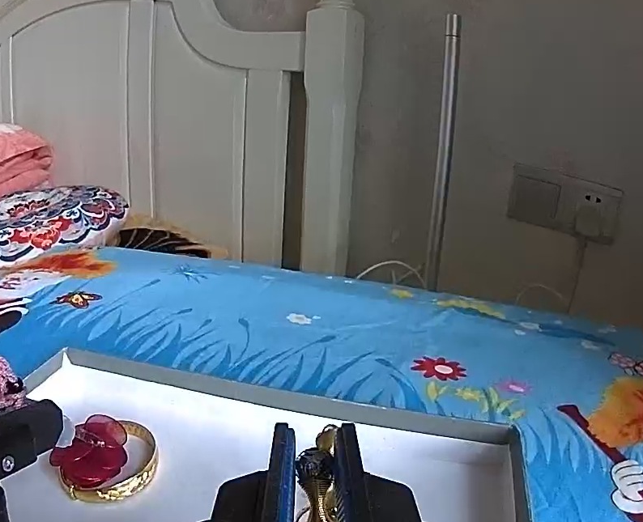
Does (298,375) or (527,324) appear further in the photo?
(527,324)

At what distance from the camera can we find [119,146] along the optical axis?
41.38 inches

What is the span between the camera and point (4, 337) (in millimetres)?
367

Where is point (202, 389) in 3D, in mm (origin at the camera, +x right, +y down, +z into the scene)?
(-72, 77, 289)

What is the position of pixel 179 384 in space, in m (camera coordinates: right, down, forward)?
(-0.087, 0.074, 0.292)

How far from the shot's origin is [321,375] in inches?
13.93

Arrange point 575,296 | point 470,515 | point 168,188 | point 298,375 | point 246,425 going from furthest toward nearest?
point 168,188 → point 575,296 → point 298,375 → point 246,425 → point 470,515

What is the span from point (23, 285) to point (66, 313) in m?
0.09

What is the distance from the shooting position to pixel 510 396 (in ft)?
1.11

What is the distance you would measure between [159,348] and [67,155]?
99.4cm

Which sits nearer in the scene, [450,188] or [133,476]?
[133,476]

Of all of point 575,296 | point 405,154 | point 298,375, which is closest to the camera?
point 298,375

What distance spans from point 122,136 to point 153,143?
0.10m

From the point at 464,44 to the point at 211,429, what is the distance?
2.246ft

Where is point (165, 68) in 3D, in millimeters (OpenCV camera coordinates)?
(-311, -399, 933)

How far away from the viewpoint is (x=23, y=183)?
109.4cm

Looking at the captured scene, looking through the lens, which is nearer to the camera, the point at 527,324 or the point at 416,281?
the point at 527,324

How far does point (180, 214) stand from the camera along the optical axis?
1.01m

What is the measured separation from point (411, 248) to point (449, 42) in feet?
1.16

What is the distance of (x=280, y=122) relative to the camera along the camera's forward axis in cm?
85.3

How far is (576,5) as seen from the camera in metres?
0.61

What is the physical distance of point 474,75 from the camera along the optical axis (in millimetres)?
721

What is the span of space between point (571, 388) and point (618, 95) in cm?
51.1
